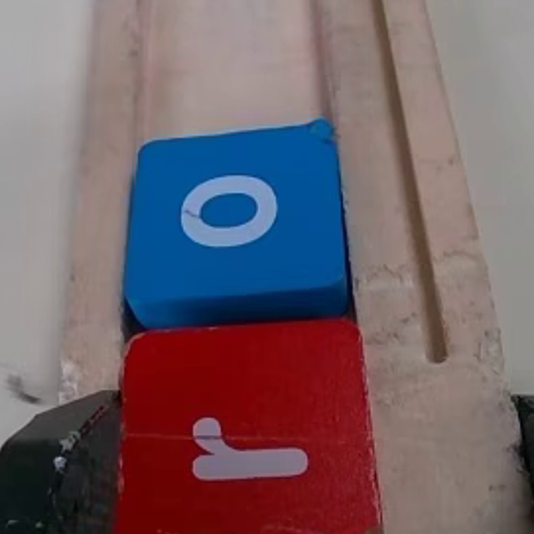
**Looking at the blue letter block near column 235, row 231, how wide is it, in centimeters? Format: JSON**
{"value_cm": 3.2}

